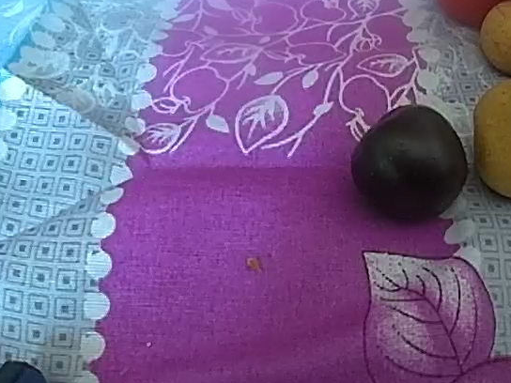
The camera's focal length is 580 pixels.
Which way, left or right, should the dark plum be pushed, as seen from the camera, to bring it to the middle of the picture?
Answer: Left.
Panning which way, left or right, would bring the dark plum through the centre of the view before it exits?
Answer: Right.
